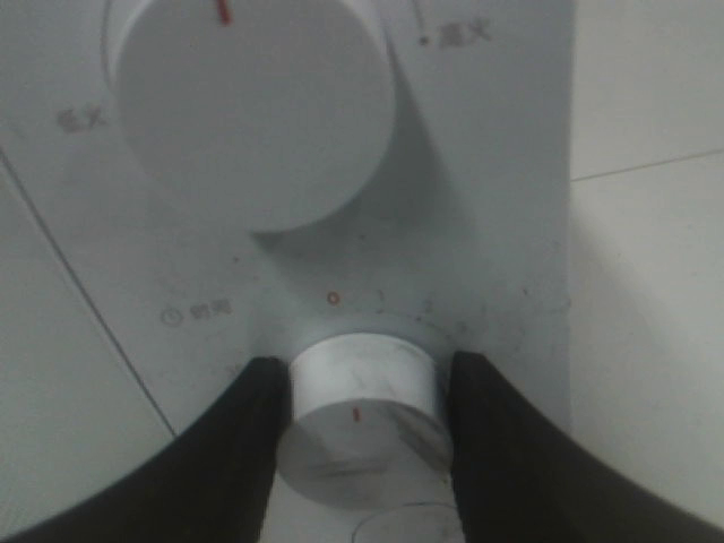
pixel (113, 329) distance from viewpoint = 11.4 cm
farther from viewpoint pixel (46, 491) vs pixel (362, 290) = Pixel (46, 491)
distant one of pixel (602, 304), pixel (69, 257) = Pixel (602, 304)
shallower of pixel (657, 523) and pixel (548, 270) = Pixel (657, 523)
